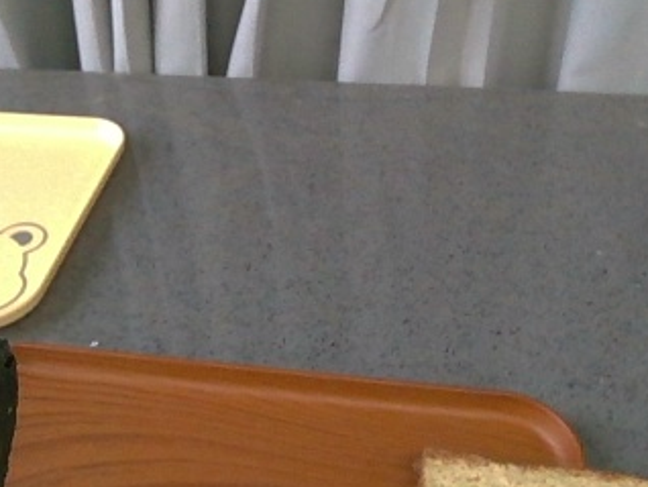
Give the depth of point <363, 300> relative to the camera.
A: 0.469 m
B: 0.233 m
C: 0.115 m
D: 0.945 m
A
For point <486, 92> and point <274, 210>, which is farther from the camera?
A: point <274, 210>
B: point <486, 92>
B
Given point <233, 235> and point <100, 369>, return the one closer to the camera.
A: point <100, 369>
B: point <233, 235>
A
